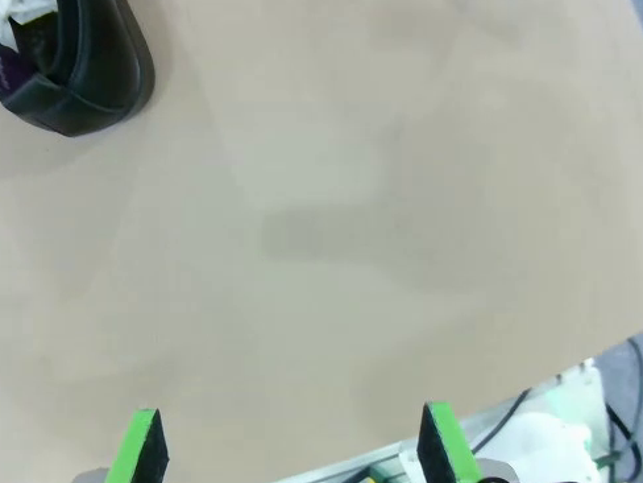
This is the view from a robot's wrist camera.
Query: Could you figure out which of the spot at pixel (108,60) and the spot at pixel (405,421) is farther away?
Result: spot at pixel (405,421)
Query: If I drew a straight line from the spot at pixel (340,290) to the spot at pixel (108,60), how long would it be (metres)? Number only.
Result: 0.191
Query: Find the distance between the spot at pixel (82,178) and the camera. Measure in metres. Number only.
Result: 0.286
Query: Can you estimate how far the spot at pixel (356,334) is from the spot at pixel (53,388) (metres)? Number only.
Result: 0.246
Query: How far are the spot at pixel (120,8) and the spot at pixel (82,178) from each other (metres)? Number only.
Result: 0.113
Query: Compare the depth of the spot at pixel (356,334) and the spot at pixel (120,8). Which is farther?
Result: spot at pixel (356,334)
